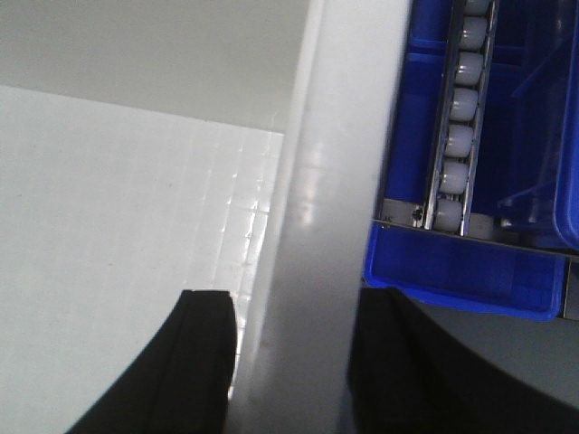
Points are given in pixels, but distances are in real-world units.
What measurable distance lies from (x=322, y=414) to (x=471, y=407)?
2.5 centimetres

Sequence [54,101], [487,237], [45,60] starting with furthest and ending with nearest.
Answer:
[487,237] → [54,101] → [45,60]

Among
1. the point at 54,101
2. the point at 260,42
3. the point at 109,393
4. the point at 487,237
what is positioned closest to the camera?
the point at 109,393

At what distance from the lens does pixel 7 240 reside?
321mm

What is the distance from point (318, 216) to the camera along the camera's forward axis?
8.6 cm

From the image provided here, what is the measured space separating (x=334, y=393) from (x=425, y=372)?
0.017 meters

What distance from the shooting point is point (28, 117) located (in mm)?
333

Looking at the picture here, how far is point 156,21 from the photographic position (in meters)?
0.213

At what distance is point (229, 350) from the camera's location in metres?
0.094

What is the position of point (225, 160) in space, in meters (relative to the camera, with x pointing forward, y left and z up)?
(0.316, 0.045, 0.029)

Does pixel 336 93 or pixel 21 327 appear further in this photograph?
pixel 21 327

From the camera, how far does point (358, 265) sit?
3.30 inches

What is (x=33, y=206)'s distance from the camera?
32.3 cm

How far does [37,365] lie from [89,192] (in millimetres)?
123

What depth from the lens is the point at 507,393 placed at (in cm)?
7.0

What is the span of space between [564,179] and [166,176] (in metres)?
0.285

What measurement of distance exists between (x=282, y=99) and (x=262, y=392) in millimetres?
217

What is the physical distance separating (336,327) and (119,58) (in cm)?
23.2

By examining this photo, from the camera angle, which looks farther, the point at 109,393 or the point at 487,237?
the point at 487,237

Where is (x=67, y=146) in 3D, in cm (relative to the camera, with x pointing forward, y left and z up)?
(32.7, 16.1, 4.1)

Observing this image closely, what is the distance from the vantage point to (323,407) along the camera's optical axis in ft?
0.257

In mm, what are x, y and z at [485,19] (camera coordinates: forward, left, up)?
(425, -185, 173)

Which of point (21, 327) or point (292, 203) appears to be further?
point (21, 327)
